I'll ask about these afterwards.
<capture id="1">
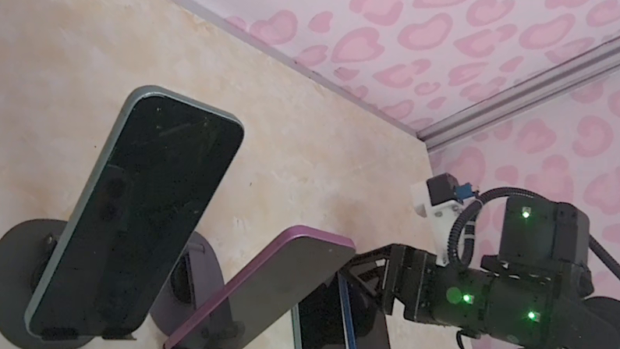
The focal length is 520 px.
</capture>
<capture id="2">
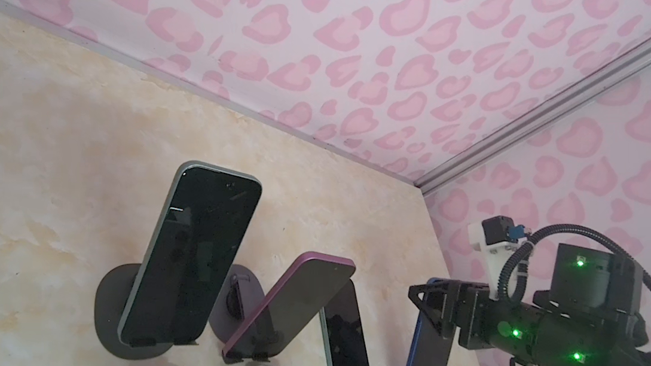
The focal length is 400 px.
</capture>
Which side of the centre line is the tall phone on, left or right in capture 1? left
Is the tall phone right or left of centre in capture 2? left
